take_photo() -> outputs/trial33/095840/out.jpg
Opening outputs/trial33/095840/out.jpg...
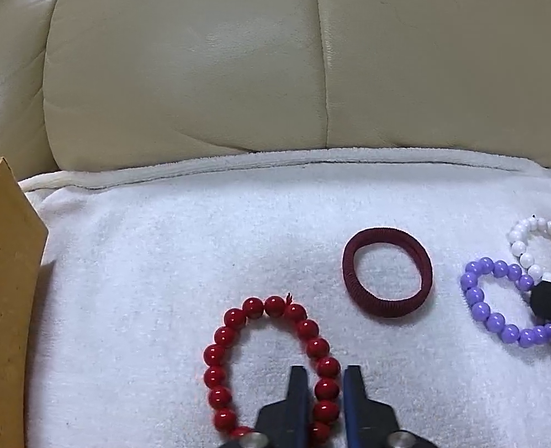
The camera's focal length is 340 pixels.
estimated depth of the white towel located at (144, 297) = 15 cm
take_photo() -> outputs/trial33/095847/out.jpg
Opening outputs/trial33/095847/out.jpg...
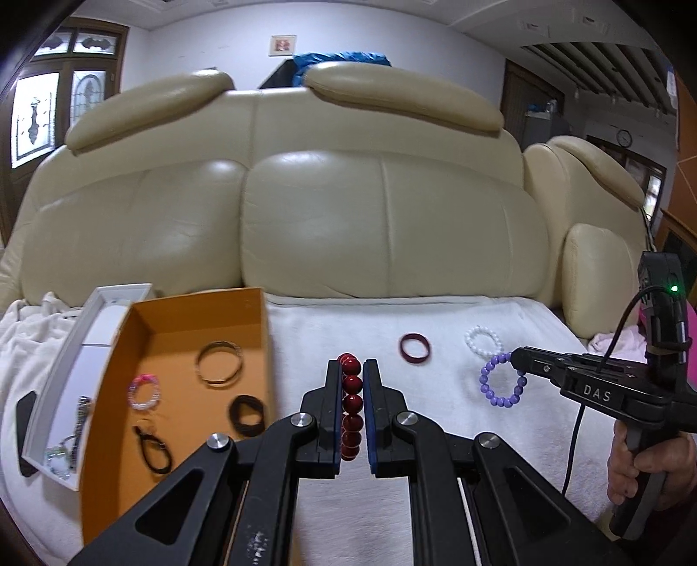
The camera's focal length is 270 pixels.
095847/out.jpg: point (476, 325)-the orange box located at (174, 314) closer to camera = the orange box located at (174, 314)
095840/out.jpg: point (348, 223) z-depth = 19 cm
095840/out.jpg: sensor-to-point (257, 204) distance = 20 cm
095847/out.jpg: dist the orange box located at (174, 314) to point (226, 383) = 13 cm
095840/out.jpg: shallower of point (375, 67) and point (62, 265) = point (62, 265)
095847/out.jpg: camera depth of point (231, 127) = 45 cm
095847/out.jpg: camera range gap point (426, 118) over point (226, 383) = 23 cm
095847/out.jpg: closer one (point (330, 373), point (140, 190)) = point (330, 373)
